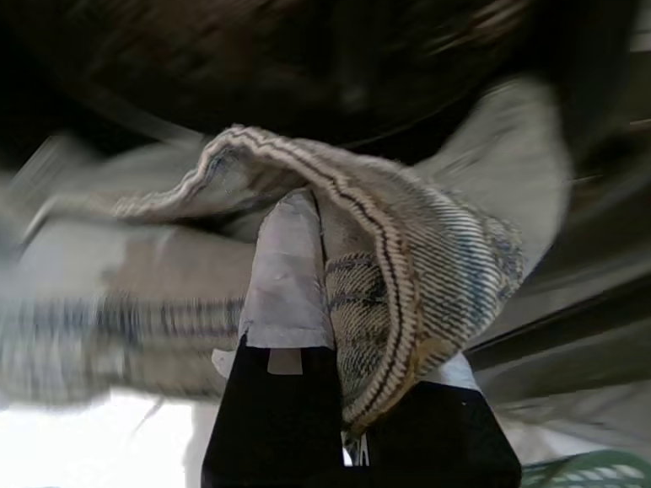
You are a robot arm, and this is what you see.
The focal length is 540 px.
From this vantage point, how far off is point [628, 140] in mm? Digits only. 319
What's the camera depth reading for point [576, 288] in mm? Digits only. 459
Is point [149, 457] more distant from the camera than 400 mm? yes
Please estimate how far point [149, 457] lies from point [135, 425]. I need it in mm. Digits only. 49
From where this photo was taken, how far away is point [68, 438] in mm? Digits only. 740
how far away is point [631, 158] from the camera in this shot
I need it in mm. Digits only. 329
